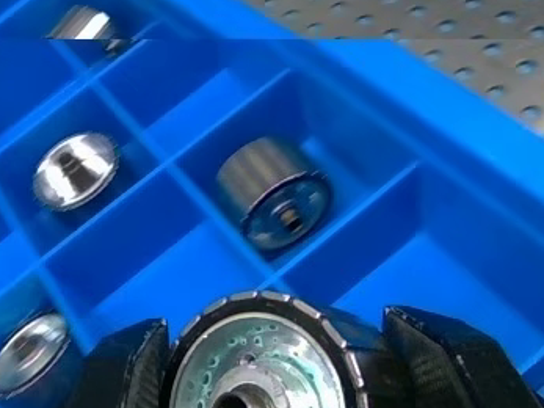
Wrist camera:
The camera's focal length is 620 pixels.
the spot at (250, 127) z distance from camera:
207 mm
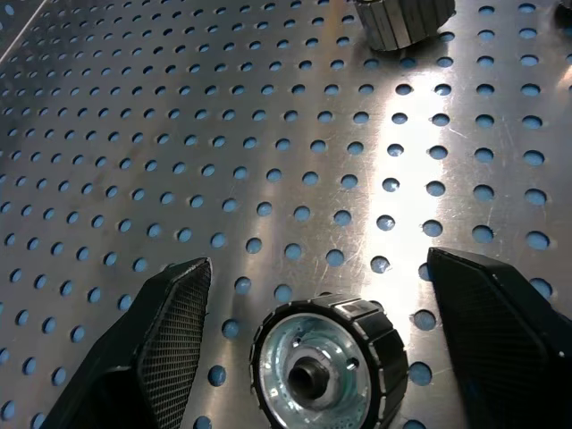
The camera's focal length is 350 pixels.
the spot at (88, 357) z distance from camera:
62 mm
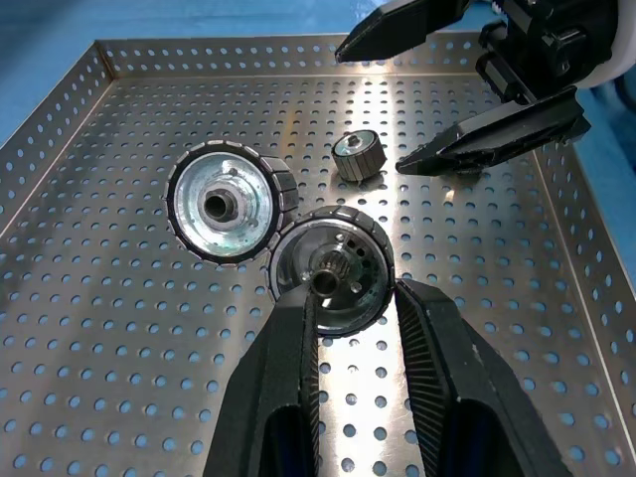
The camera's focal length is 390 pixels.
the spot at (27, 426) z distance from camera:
207 mm
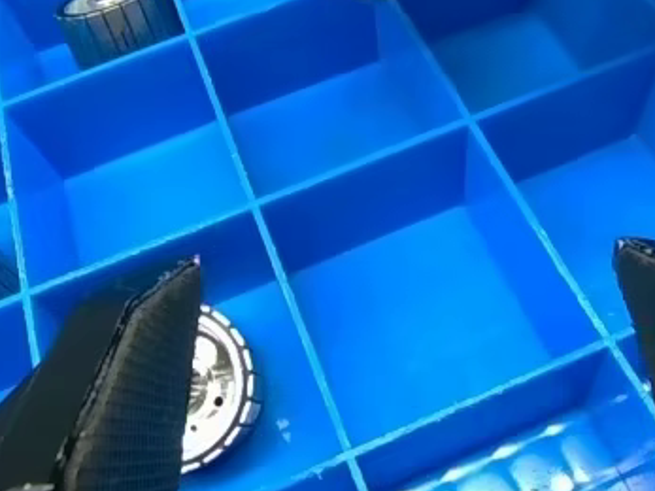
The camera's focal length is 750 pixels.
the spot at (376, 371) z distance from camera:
174 mm
